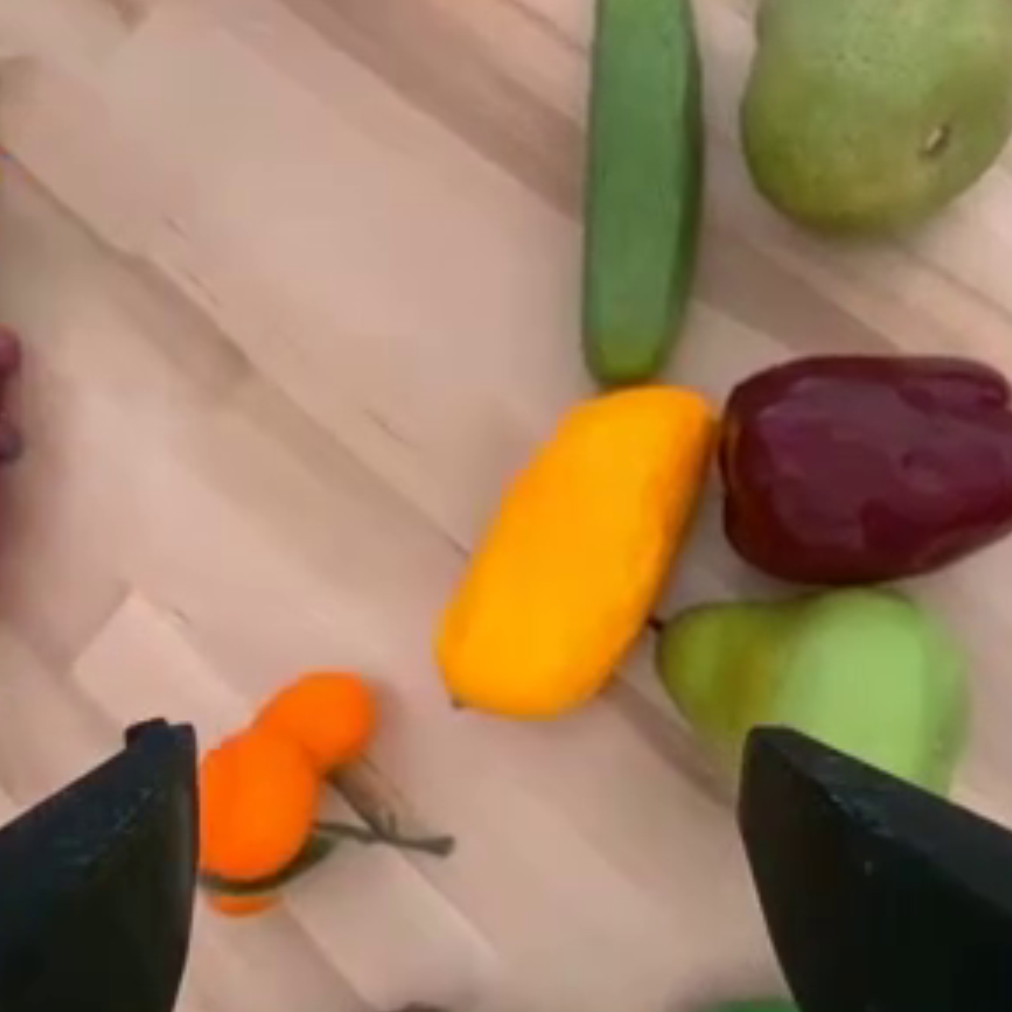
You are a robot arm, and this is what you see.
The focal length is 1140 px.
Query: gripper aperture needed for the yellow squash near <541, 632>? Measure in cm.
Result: 5.3 centimetres
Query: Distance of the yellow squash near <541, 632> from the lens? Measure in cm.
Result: 33.3 centimetres
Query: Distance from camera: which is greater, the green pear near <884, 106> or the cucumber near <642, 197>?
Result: The cucumber
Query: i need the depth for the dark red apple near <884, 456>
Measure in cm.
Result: 30.4 centimetres
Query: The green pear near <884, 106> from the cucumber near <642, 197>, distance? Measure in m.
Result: 0.074 metres
